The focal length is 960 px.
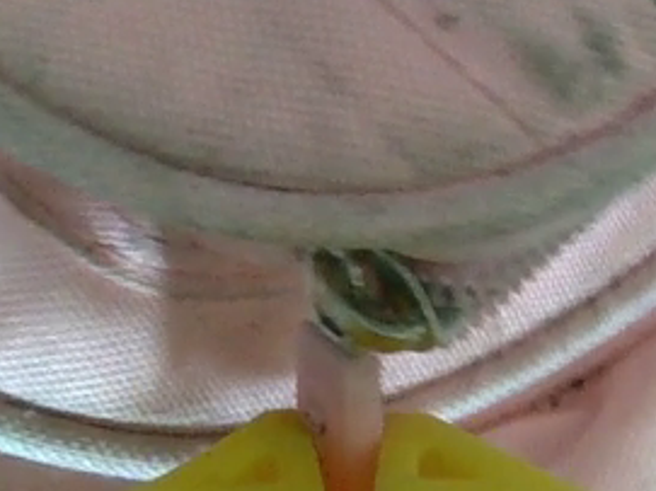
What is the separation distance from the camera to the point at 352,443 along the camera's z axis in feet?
0.286

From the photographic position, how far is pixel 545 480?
0.263 ft

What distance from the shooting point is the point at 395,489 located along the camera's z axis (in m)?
0.079

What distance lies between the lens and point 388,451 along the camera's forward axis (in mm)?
87
